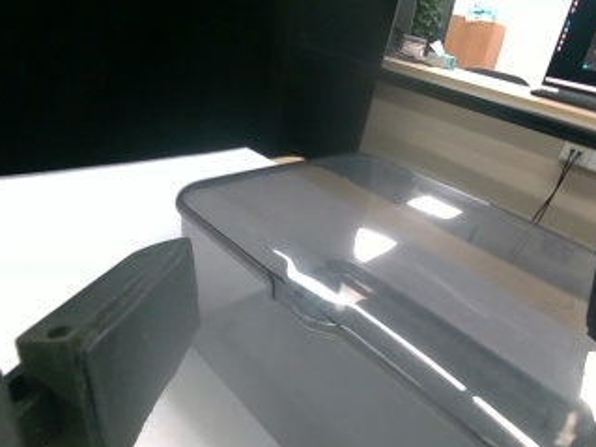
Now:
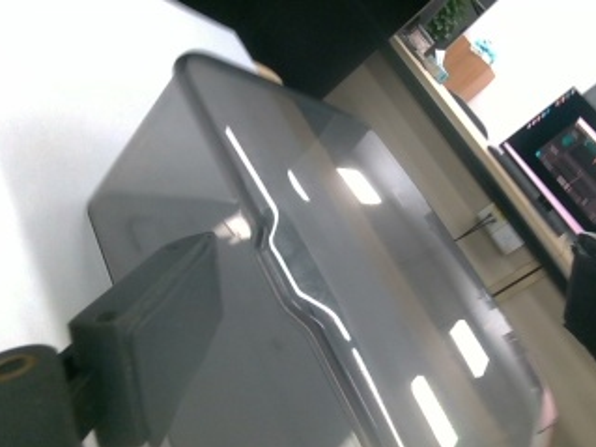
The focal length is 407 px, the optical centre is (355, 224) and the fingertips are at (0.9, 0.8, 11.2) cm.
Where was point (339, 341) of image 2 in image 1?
[372, 334]
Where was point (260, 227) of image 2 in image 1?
[272, 280]
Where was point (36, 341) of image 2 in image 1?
out of view
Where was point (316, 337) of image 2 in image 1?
[344, 339]
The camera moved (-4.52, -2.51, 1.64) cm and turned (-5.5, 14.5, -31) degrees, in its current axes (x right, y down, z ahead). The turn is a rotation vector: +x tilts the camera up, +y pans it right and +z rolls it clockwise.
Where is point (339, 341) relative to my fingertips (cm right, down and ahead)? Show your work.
Match in image 1: (372, 334)
Lens distortion: small
With the camera's turn undone = (372, 334) rotated by (5.5, -14.5, 31) degrees = (223, 263)
Shift in x = 223 - 339 = -116 px
Pixels from centre = 223 - 355 = -132 px
Depth = (focal length * move right - pixels from centre * move ahead) / shift = (407 * (-4.52) - (-132) * 1.64) / (-116) = (-1839.64 - (-216.48)) / (-116) = -1623.16 / (-116) = 14.0 cm
Right of the camera = (x - centre x) * depth / focal length = (339 - 355) * 14.0 / 407 = -0.6 cm
Down from the camera = (y - centre y) * depth / focal length = (341 - 224) * 14.0 / 407 = 4.0 cm
Offset = (right, down, depth) - fingertips = (-0.6, 4.0, 14.0) - (0.9, 0.8, 11.2) = (-1.5, 3.2, 2.8) cm
Would the fingertips close on that exact spot? no
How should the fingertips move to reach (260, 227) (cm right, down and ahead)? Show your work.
Match in image 1: (272, 280)
Lens distortion: small
With the camera's turn undone = (272, 280) rotated by (5.5, -14.5, 31) degrees = (153, 161)
Shift in x = 153 - 260 = -107 px
Pixels from centre = 153 - 355 = -202 px
Depth = (focal length * move right - pixels from centre * move ahead) / shift = (407 * (-4.52) - (-202) * 1.64) / (-107) = (-1839.64 - (-331.28)) / (-107) = -1508.36 / (-107) = 14.1 cm
Right of the camera = (x - centre x) * depth / focal length = (260 - 355) * 14.1 / 407 = -3.3 cm
Down from the camera = (y - centre y) * depth / focal length = (227 - 224) * 14.1 / 407 = 0.1 cm
Offset = (right, down, depth) - fingertips = (-3.3, 0.1, 14.1) - (0.9, 0.8, 11.2) = (-4.2, -0.7, 2.9) cm
Would the fingertips close on that exact spot? no
